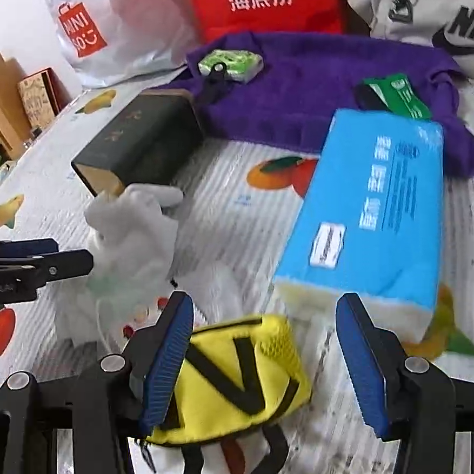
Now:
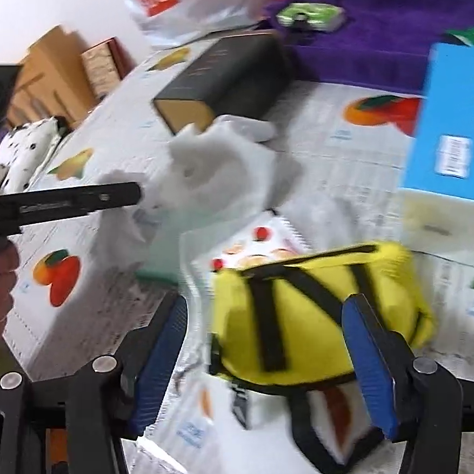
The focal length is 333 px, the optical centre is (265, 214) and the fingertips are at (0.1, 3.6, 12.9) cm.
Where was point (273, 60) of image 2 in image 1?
[183, 123]
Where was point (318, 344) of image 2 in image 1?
[206, 408]
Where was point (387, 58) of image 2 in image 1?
[291, 122]
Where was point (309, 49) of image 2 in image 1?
[220, 109]
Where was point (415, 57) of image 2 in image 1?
[319, 121]
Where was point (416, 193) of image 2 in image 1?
[288, 282]
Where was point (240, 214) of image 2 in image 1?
[146, 283]
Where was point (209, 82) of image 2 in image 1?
[121, 151]
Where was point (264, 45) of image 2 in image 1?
[175, 109]
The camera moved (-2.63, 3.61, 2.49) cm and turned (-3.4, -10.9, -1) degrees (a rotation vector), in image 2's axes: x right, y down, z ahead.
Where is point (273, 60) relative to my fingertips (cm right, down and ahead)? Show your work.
Same point in image 1: (183, 123)
Lens distortion: too large to triangulate
Depth ≈ 29.4 cm
Right of the camera ≈ 0.8 cm
Down from the camera ≈ -14.7 cm
Offset = (right, down, depth) − fingertips = (0.8, -14.7, 29.4) − (0.1, 3.6, 12.9) = (0.7, -18.3, 16.5) cm
Between the fingers? no
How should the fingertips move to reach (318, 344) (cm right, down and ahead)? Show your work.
Same point in image 1: (206, 408)
Lens distortion: too large to triangulate
Depth ≈ 13.1 cm
Right of the camera ≈ 2.2 cm
Down from the camera ≈ 5.4 cm
Offset = (right, down, depth) − fingertips = (2.2, 5.4, 13.1) − (0.1, 3.6, 12.9) = (2.1, 1.8, 0.2) cm
Between the fingers? maybe
